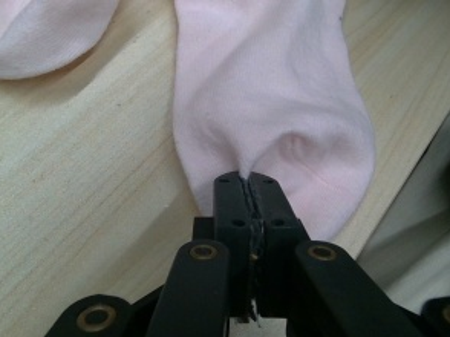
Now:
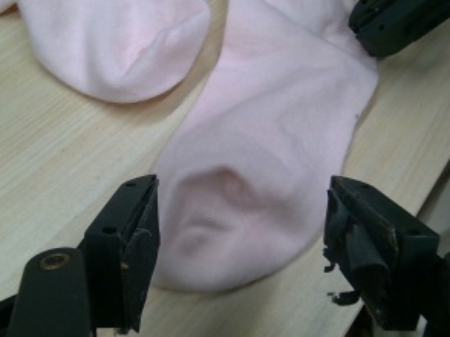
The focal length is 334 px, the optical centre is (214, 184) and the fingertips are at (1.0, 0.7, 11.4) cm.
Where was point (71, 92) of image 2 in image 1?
out of view
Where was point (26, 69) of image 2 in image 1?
out of view
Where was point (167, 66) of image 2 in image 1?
[66, 29]
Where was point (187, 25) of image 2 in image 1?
out of view
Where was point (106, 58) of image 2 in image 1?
out of view
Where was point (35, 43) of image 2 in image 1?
out of view
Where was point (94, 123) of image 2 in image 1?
out of view
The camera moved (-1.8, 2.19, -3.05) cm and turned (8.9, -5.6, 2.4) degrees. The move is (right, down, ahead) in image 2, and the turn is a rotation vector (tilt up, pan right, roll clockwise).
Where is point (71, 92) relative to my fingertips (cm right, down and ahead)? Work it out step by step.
In image 1: out of view, so can't triangulate
Depth ≈ 15.5 cm
Right of the camera = (x − centre x) × depth ÷ focal length = (71 − 214) × 15.5 ÷ 334 = -6.6 cm
Down from the camera = (y − centre y) × depth ÷ focal length = (92 − 184) × 15.5 ÷ 334 = -4.3 cm
Offset = (right, down, depth) − fingertips = (-6.6, -4.3, 15.5) − (1.0, 0.7, 11.4) = (-7.6, -5.0, 4.1) cm
Would the fingertips close on that exact spot? no
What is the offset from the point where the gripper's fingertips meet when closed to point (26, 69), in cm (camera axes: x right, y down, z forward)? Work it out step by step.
In image 1: out of view, so can't triangulate
Depth ≈ 15.8 cm
Right of the camera = (x − centre x) × depth ÷ focal length = (26 − 214) × 15.8 ÷ 334 = -8.9 cm
Down from the camera = (y − centre y) × depth ÷ focal length = (69 − 184) × 15.8 ÷ 334 = -5.4 cm
Offset = (right, down, depth) − fingertips = (-8.9, -5.4, 15.8) − (1.0, 0.7, 11.4) = (-9.9, -6.1, 4.4) cm
Would the fingertips close on that exact spot? no
